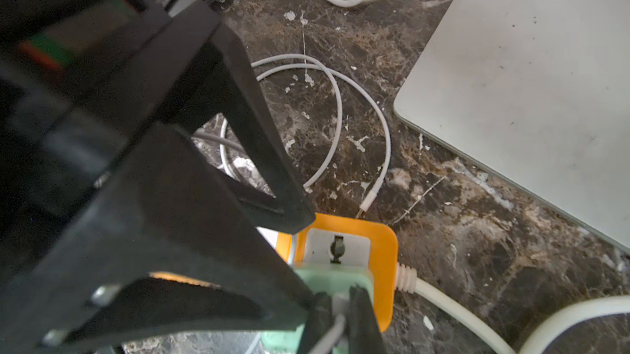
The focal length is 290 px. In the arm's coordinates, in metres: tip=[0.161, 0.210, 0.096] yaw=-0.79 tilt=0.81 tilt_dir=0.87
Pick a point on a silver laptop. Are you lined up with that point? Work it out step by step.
Silver laptop: pixel (542, 84)
Spot straight below the gripper: (354, 281)
Error right in the picture ≈ 0.118 m
Error up in the picture ≈ 0.108 m
Picture right, in the arm's axes = (cos(yaw), sin(yaw)) = (cos(-0.79), sin(-0.79)) = (0.704, -0.710)
Picture up, in the arm's axes = (-sin(yaw), cos(yaw)) = (0.710, 0.704)
Move = error right × picture right + error up × picture up = 0.118 × (0.704, -0.710) + 0.108 × (0.710, 0.704) = (0.160, -0.008) m
New position = tip + move = (0.161, 0.210) + (0.160, -0.008) = (0.321, 0.202) m
Length of the move = √(0.160² + (-0.008)²) = 0.160 m
Lined up (within 0.02 m)? 0.160 ≥ 0.02, so no
